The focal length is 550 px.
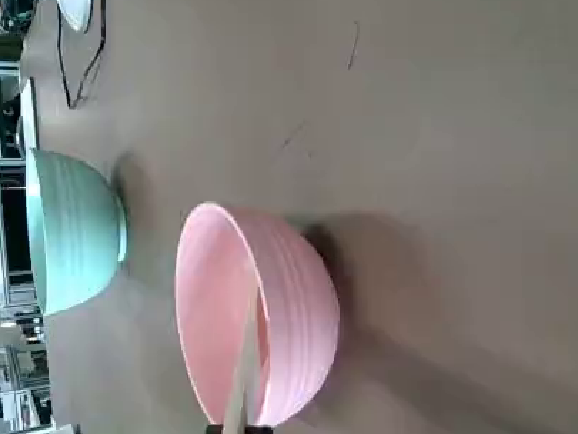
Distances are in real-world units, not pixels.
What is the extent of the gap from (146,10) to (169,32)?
0.244ft

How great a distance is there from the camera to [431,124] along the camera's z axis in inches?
8.59

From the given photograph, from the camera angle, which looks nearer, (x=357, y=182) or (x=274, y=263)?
(x=274, y=263)

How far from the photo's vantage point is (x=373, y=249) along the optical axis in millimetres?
253

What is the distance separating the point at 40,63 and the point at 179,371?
986 millimetres

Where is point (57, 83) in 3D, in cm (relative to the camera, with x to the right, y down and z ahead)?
(-44.2, -25.4, 105.8)

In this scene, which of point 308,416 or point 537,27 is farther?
point 308,416

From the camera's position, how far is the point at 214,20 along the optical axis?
0.394m

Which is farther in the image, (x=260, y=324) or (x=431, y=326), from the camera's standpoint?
(x=260, y=324)

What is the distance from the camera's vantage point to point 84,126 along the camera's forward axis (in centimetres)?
85.3

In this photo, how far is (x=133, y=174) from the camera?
2.027 ft

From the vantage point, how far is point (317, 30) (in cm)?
28.3

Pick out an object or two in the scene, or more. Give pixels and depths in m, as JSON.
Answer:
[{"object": "spoon", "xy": [240, 371], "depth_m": 0.174}]

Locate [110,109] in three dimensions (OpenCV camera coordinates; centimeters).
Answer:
(-22.3, -13.4, 69.3)

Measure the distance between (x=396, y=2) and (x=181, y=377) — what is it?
1.303 feet

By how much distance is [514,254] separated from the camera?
188mm

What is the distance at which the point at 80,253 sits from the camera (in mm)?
590

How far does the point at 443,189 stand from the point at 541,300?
56 mm
